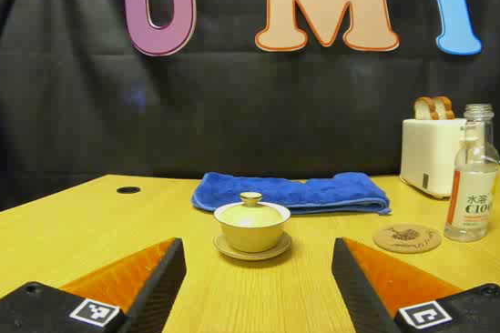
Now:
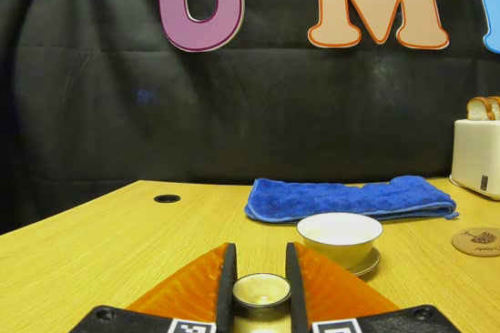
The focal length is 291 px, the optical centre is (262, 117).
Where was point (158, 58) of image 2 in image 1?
[123, 61]
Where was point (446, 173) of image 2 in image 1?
[397, 171]
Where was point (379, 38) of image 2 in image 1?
[325, 41]
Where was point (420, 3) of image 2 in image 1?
[370, 6]
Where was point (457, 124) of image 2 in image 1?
[404, 123]
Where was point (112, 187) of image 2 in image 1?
[82, 180]
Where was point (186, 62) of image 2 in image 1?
[149, 65]
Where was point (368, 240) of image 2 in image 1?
[273, 226]
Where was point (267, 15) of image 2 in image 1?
[219, 21]
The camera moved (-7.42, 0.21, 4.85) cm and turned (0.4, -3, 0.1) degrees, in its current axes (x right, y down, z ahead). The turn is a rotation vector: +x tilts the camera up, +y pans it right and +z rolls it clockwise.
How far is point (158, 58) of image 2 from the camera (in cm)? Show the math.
Match in image 1: (123, 61)
Lens distortion: too large to triangulate
Depth by eye ≈ 65.6 cm
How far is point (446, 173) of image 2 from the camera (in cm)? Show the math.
Match in image 1: (397, 171)
Lens distortion: too large to triangulate
Depth by eye ≈ 60.3 cm
